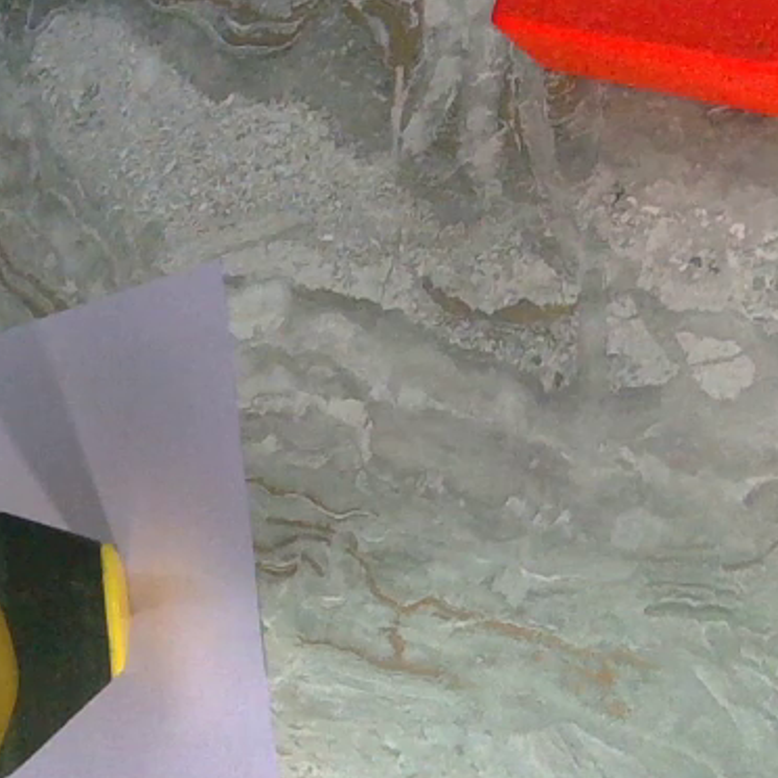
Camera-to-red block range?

It's 142 millimetres away.

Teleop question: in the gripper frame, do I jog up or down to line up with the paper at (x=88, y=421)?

For pointing at the paper at (x=88, y=421), the required vertical shift in the tool frame is down.

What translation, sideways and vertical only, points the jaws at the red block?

The offset is 54 millimetres to the right and 63 millimetres up.

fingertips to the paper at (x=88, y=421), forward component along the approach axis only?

Around 158 millimetres to go.

